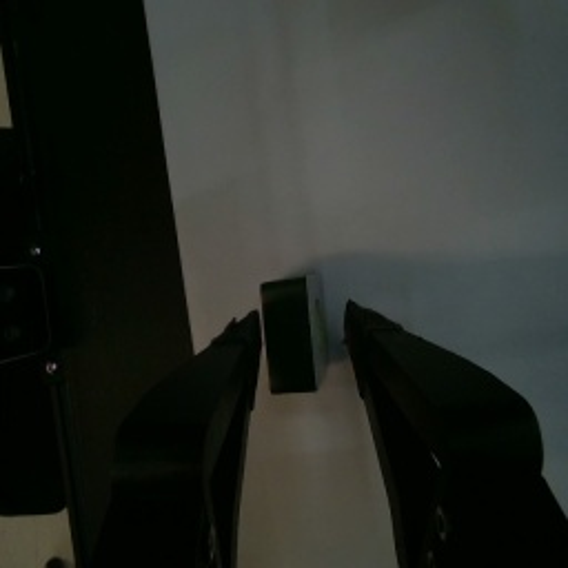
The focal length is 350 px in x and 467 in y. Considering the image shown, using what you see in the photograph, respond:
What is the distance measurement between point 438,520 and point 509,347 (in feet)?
0.369

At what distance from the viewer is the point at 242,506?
200 mm

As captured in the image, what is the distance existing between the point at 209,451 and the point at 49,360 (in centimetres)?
20.8

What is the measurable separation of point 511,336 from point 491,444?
11.2 cm

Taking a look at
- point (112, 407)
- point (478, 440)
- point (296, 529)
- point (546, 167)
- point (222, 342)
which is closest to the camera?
point (478, 440)

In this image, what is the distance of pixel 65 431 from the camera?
23.0 centimetres

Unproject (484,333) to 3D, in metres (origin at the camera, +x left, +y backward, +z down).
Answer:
(-0.095, -0.165, 0.018)

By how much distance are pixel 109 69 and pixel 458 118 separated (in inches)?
7.88

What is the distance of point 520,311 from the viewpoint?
6.35 inches

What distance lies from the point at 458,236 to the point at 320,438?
104 millimetres

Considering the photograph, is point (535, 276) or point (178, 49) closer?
point (535, 276)

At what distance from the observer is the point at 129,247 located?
212 millimetres

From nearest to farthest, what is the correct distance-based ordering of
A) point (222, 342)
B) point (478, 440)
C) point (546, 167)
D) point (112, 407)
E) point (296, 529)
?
point (478, 440)
point (222, 342)
point (546, 167)
point (296, 529)
point (112, 407)

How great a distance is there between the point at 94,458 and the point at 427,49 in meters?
0.265

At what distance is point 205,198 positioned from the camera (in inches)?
7.80

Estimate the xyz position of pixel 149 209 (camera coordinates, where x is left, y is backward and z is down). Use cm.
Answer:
(8.2, -20.7, -3.4)

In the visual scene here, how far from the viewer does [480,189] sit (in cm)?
16.3

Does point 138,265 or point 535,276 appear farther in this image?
point 138,265

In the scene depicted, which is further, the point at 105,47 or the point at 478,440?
the point at 105,47

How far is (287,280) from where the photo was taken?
15.2cm

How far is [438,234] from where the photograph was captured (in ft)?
0.553

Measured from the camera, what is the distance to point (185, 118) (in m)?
0.199

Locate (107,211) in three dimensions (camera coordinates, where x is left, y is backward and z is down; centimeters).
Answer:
(11.1, -21.5, -3.4)
